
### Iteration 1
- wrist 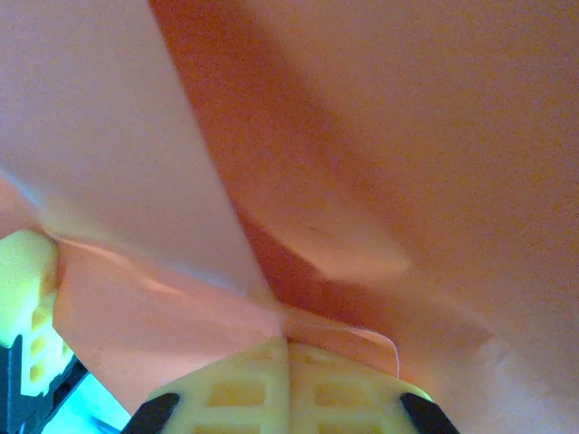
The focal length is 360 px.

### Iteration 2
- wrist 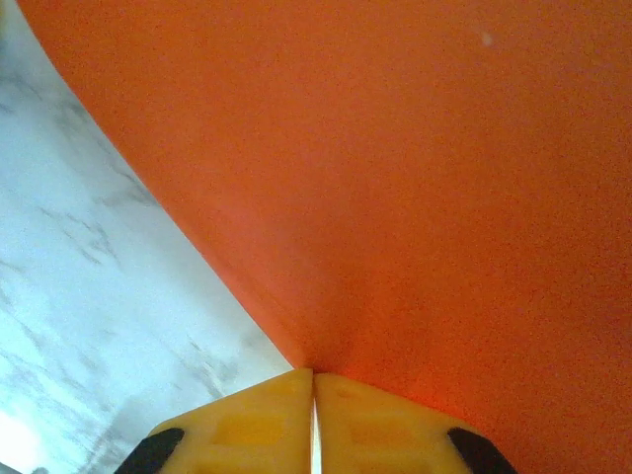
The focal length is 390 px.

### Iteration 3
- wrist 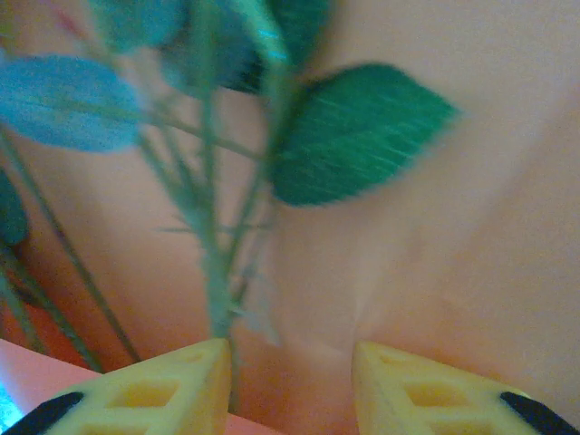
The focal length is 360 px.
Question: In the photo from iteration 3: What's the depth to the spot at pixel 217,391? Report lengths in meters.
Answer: 0.079


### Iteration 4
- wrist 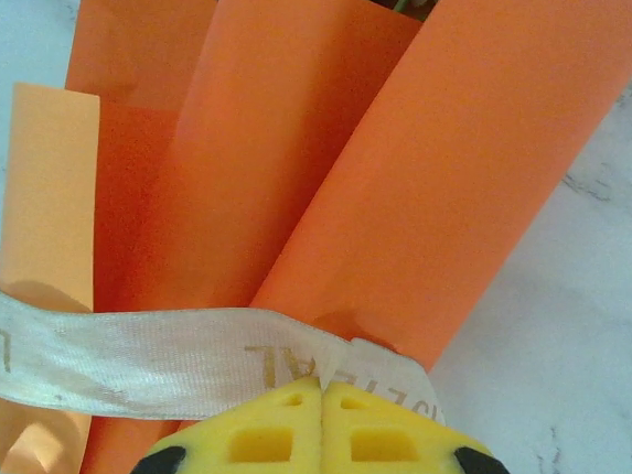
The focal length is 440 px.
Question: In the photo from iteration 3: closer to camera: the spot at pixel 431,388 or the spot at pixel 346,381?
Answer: spot at pixel 431,388

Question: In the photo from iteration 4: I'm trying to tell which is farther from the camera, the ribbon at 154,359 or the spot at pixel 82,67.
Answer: spot at pixel 82,67

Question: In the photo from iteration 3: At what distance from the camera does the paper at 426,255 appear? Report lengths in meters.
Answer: 0.078

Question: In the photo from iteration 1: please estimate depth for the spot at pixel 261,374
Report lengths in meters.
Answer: 0.071

